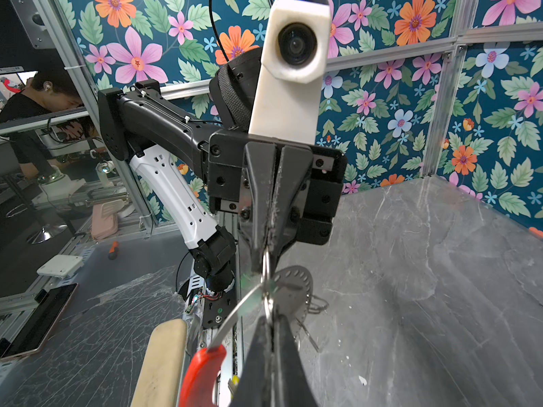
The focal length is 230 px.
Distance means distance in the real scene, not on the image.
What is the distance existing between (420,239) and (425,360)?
28.8 cm

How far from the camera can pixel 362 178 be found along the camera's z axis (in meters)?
0.860

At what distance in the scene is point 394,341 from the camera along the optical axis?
0.408 m

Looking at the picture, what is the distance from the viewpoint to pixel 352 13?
595 millimetres

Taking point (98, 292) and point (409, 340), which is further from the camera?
point (98, 292)

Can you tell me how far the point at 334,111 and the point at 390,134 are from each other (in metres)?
0.228

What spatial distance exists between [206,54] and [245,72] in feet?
1.562

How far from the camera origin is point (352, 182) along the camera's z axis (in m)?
0.860

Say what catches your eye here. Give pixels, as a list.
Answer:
- small metal split ring (265, 279)

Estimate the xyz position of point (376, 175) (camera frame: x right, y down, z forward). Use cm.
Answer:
(39.6, -10.1, 86.0)

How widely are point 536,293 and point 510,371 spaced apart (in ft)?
0.591

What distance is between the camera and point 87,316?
0.533m

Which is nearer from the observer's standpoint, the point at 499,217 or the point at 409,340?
the point at 409,340

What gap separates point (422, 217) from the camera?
64.7 centimetres

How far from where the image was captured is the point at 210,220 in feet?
1.531

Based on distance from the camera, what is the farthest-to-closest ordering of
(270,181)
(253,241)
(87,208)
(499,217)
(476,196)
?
(87,208) → (476,196) → (499,217) → (270,181) → (253,241)

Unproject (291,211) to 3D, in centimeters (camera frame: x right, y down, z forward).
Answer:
(1.5, 0.5, 16.4)

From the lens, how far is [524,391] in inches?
13.06
